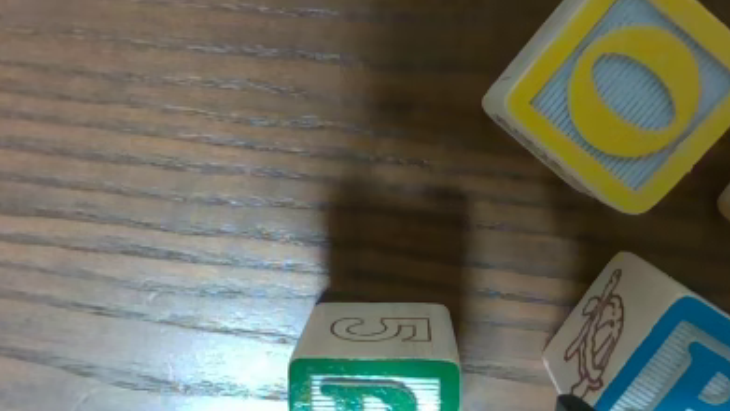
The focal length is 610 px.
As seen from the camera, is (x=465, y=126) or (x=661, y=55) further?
(x=465, y=126)

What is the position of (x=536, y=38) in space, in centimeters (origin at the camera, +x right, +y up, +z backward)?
(3.1, 3.0, -11.1)

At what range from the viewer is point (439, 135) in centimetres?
12.6

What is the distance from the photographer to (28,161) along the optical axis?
0.13 metres

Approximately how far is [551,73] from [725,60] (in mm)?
26

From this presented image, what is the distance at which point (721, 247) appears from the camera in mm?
125

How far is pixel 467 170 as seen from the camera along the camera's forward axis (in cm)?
12.7

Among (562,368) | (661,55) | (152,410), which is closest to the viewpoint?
(661,55)

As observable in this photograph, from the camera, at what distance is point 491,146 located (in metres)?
0.13

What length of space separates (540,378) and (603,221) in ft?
0.12

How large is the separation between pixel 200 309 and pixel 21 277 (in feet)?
0.14

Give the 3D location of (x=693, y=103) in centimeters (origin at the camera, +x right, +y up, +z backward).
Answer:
(5.0, 1.5, -9.2)

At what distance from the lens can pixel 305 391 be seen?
0.10m

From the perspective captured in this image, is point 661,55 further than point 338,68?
No

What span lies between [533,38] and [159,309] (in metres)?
0.10

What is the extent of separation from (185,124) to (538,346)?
90mm

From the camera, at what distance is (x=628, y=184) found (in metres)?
0.10

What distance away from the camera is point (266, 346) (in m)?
0.14

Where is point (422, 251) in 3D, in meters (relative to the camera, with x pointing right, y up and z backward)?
(0.012, -0.010, -0.130)

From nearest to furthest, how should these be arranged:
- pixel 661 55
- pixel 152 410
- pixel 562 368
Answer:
pixel 661 55 < pixel 562 368 < pixel 152 410

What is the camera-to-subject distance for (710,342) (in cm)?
9.8
